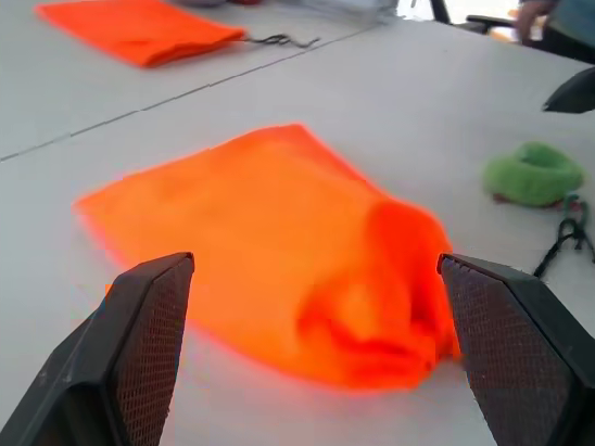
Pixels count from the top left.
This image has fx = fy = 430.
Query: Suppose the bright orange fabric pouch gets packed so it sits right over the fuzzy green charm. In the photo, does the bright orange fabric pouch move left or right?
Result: right
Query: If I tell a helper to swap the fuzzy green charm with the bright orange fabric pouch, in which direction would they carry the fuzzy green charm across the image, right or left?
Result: left
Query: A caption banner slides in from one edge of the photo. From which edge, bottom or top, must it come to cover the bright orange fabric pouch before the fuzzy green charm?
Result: bottom
